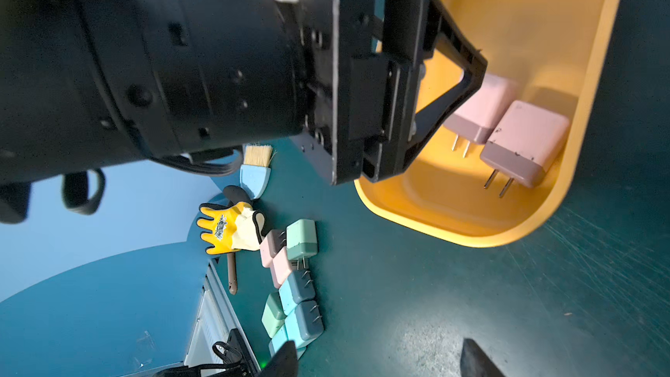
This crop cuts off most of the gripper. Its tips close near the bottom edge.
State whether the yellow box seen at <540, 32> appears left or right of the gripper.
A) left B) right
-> B)
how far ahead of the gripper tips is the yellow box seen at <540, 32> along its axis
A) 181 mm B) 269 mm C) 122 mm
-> A)
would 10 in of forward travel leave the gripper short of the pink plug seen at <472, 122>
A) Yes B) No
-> B)
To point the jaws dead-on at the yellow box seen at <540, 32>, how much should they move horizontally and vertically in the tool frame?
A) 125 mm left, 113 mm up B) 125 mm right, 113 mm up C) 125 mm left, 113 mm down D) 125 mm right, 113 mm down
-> B)
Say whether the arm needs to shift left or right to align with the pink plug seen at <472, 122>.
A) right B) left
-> A)
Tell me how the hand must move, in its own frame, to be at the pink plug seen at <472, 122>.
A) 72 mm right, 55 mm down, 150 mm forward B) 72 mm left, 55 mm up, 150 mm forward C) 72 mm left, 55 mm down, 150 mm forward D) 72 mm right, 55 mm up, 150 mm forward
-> D)
